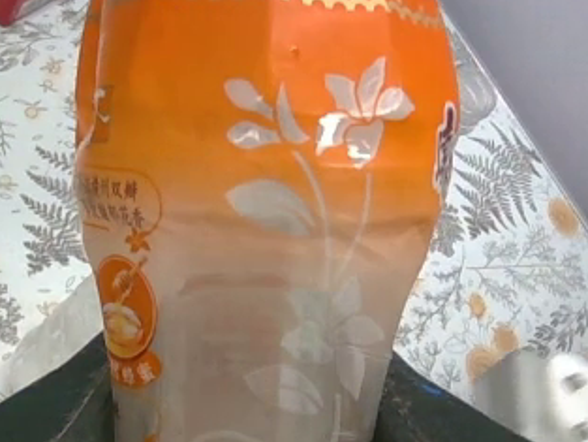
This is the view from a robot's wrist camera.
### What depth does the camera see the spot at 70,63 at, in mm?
522 millimeters

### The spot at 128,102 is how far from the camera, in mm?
84 millimeters

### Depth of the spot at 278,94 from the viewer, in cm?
8.0 centimeters

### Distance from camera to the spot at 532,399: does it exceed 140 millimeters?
yes

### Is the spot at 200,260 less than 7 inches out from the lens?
yes

